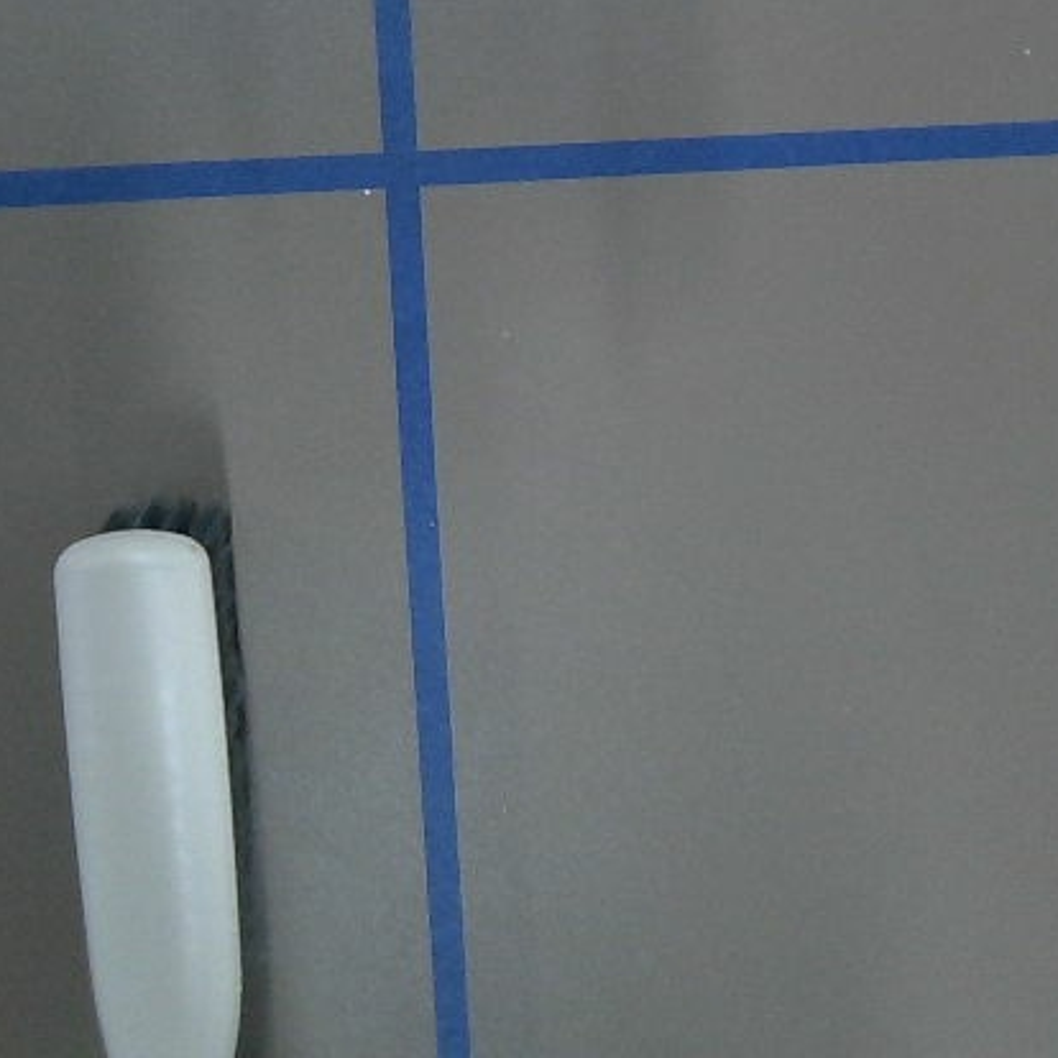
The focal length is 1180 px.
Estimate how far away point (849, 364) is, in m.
0.351
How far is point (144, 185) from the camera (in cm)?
33.1
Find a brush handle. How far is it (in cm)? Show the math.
Position in the image: (139, 663)
Edge pixels: (75, 802), (227, 789)
Size in the image = √((227 - 75)² + (802 - 789)²) = 153 px
Actual size ≈ 3.7 cm
Depth = focal length × actual size / size in the image = 1180 × 3.7 / 153 = 28.5 cm
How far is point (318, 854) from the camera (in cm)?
35.2
